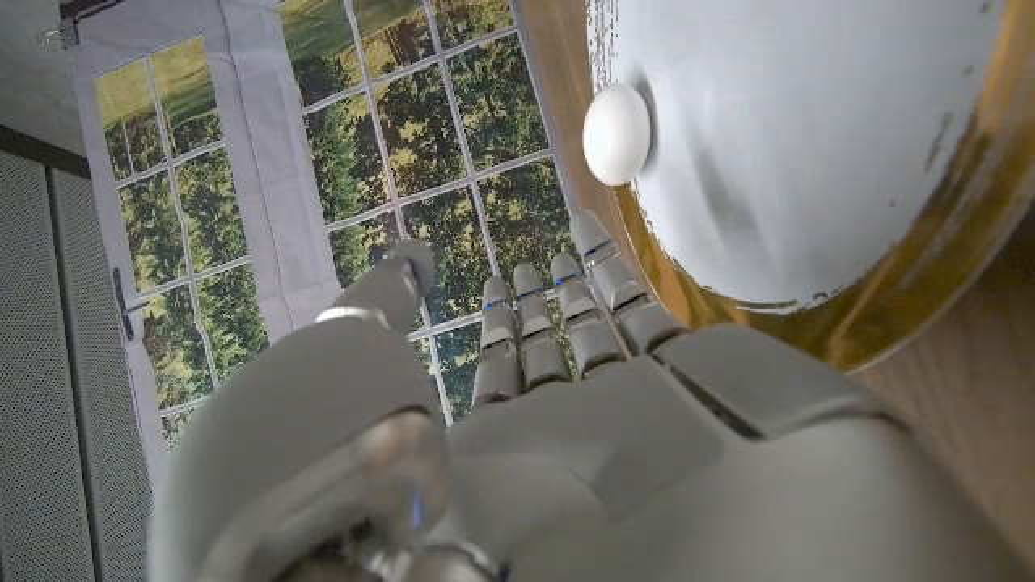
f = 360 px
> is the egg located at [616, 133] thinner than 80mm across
Yes
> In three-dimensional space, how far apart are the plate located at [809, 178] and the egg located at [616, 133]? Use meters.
Approximately 0.120m
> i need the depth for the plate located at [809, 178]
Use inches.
Approximately 5.0in
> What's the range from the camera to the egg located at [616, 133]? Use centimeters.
Approximately 22.5cm
